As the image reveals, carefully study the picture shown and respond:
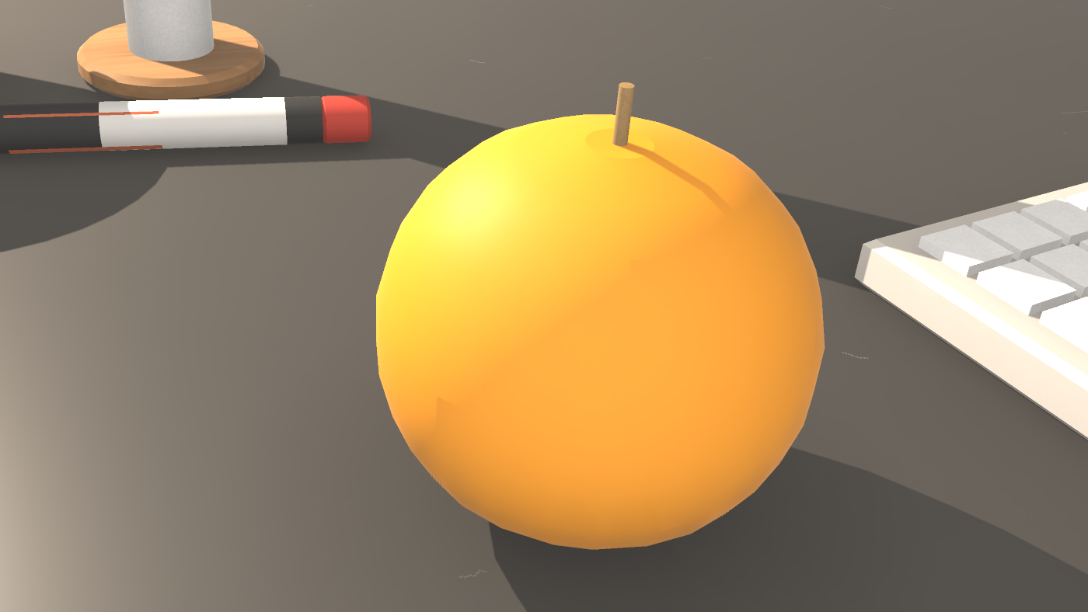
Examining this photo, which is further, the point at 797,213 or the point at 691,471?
the point at 797,213

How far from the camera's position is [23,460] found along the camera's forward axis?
230 millimetres

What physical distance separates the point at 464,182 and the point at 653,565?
7.9cm

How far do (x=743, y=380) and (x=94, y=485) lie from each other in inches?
4.95

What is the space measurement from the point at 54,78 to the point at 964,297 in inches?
11.27

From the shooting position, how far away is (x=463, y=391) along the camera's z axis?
185 mm

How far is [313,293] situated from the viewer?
0.287m

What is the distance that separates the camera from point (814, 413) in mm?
262

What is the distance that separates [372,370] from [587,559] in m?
0.072

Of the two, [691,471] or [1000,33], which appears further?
[1000,33]

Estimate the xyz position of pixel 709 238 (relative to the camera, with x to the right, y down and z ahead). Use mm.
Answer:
(26, -11, 184)

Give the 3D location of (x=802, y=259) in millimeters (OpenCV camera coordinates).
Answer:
(43, -8, 198)

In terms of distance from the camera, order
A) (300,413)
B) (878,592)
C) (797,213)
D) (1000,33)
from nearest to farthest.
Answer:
(878,592) → (300,413) → (797,213) → (1000,33)

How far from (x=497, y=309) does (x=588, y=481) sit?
30mm

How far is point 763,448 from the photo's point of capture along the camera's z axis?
193 mm

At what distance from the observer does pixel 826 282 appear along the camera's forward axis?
1.018 ft

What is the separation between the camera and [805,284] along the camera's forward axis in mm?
196

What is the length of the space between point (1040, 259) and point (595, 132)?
150 mm

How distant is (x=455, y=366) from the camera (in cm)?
18.5

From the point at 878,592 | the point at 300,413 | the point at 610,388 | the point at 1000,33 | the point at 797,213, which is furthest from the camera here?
the point at 1000,33

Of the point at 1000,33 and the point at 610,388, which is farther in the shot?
the point at 1000,33

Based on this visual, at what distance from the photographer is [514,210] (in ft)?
0.609

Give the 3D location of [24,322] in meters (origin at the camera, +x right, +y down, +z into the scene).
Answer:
(-0.117, 0.004, 0.268)
